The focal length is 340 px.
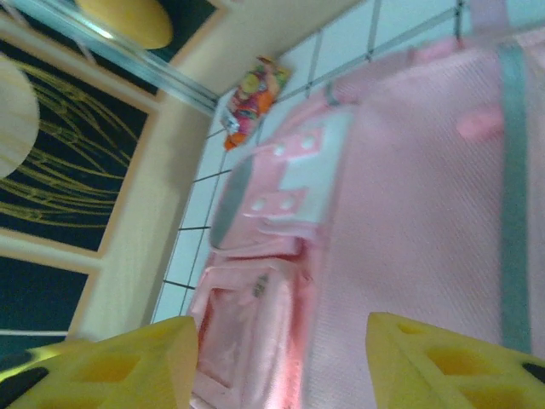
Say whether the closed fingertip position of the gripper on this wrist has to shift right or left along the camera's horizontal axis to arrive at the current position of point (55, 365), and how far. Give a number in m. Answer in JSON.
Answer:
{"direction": "left", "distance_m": 0.045}

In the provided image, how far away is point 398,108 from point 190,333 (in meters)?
0.176

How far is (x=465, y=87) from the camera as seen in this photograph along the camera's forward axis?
0.178 m

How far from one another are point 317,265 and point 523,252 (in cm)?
10.2

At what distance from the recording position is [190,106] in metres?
0.777

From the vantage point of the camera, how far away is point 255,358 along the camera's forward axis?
20.3 centimetres

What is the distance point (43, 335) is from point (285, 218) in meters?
0.569

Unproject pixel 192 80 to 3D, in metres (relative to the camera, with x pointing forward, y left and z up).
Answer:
(0.750, 0.179, 0.285)

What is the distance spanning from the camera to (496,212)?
0.471ft

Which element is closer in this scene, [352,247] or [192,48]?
[352,247]

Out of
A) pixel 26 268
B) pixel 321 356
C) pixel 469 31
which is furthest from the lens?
pixel 26 268

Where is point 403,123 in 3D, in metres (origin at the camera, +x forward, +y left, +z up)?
(0.194, -0.076, 0.049)

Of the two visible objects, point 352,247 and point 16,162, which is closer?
point 352,247

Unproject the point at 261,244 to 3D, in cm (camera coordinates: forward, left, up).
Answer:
(25.3, 0.8, -2.7)

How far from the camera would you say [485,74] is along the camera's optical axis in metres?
0.173

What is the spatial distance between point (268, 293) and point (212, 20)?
0.528 m

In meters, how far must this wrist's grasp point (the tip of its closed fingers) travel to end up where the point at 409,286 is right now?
0.089

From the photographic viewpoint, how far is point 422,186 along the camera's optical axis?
17.1cm

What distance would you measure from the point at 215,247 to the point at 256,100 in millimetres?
280

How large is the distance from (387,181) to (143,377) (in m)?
0.160

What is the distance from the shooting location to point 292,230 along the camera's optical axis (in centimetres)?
22.7

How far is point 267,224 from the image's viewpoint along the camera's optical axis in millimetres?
254

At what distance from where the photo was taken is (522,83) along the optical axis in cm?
15.8

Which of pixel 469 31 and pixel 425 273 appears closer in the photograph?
pixel 425 273

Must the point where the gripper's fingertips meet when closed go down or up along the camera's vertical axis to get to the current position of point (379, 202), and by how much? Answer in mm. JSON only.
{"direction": "up", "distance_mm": 38}

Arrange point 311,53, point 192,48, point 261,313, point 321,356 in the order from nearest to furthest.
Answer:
point 321,356 < point 261,313 < point 311,53 < point 192,48

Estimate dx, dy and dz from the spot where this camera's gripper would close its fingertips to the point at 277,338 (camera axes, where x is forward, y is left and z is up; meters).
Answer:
(0.104, -0.001, -0.042)
